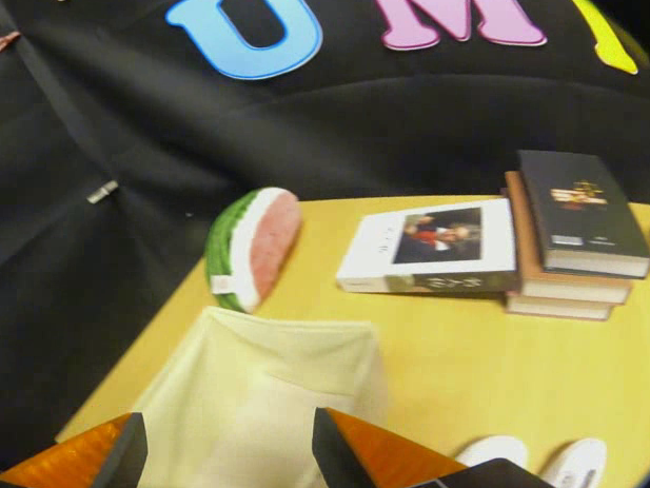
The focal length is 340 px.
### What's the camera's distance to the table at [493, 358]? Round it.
Maybe 38 cm.

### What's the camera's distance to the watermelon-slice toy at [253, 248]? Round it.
Maybe 57 cm.

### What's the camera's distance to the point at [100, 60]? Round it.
Maybe 68 cm.

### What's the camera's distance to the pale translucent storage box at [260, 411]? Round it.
Maybe 39 cm.

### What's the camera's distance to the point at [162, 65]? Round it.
Maybe 70 cm.

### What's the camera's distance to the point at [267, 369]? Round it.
Maybe 42 cm.

